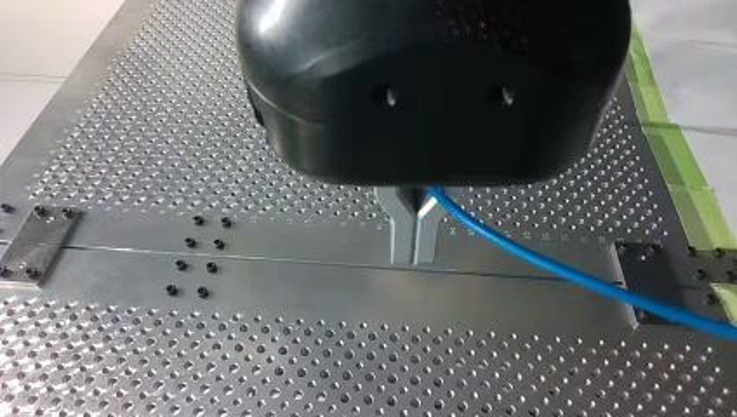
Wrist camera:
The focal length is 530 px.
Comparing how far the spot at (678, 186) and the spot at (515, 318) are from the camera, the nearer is the spot at (515, 318).
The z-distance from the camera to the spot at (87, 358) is 46.8 cm.
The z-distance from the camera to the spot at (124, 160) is 63.5 cm.
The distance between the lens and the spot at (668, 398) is 46.0 cm.
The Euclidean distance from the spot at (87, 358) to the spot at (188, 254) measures 13.2 cm.
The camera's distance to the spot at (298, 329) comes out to 49.2 cm.
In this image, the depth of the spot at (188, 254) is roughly 54.5 cm.
